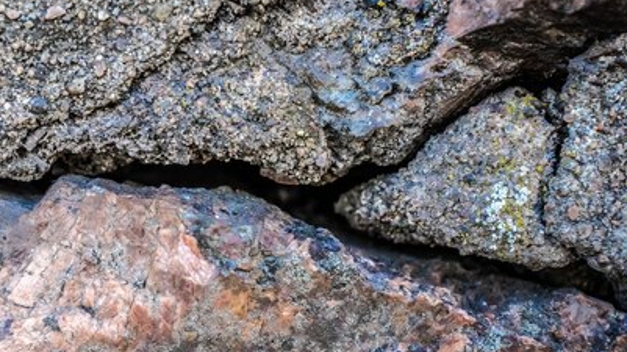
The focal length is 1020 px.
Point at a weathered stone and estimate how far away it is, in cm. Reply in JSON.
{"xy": [472, 188], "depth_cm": 52.9}
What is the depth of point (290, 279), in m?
0.516
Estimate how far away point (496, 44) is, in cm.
51.1
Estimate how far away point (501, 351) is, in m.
0.527
